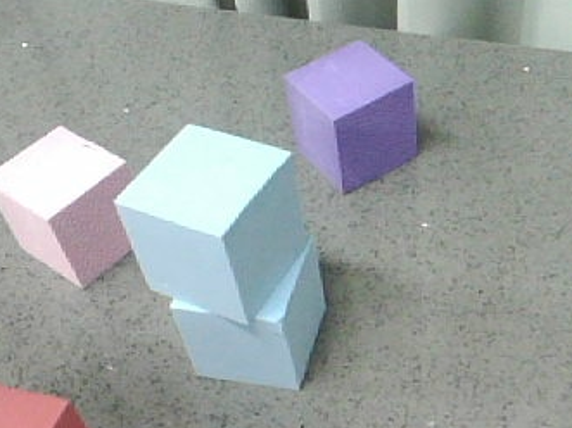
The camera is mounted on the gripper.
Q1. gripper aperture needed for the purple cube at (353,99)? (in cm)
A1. 8.5 centimetres

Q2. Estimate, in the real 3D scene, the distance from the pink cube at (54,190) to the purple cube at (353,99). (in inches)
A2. 7.2 inches

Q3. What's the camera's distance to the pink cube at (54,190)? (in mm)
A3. 485 millimetres

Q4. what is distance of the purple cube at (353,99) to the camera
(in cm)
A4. 51.4 centimetres

